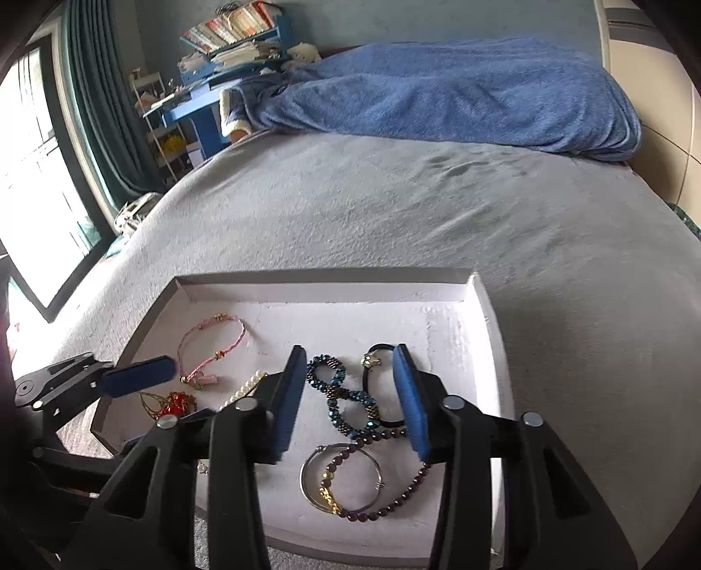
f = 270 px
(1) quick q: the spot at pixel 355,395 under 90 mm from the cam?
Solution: no
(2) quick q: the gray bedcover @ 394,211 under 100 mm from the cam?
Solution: no
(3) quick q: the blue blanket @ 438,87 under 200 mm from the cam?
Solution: no
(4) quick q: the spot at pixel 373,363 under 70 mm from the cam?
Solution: no
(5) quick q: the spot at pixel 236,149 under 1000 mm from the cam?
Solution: yes
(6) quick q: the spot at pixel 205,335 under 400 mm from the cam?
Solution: yes
